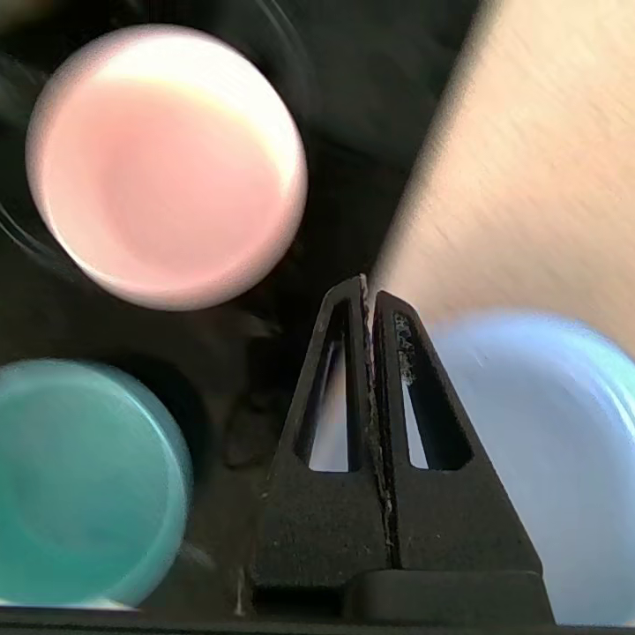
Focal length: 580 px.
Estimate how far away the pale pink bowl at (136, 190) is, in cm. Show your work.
Physical span ≈ 12.7 cm
Endpoints: (65, 248), (270, 84)
Apparent span = √((270 − 65)² + (248 − 84)²) = 263 px
Distance = focal length × physical span ÷ apparent span = 580 × 12.7 ÷ 263 = 28.0 cm
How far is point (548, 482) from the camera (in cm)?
32.2
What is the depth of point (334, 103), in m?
0.319
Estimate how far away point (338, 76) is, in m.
0.319
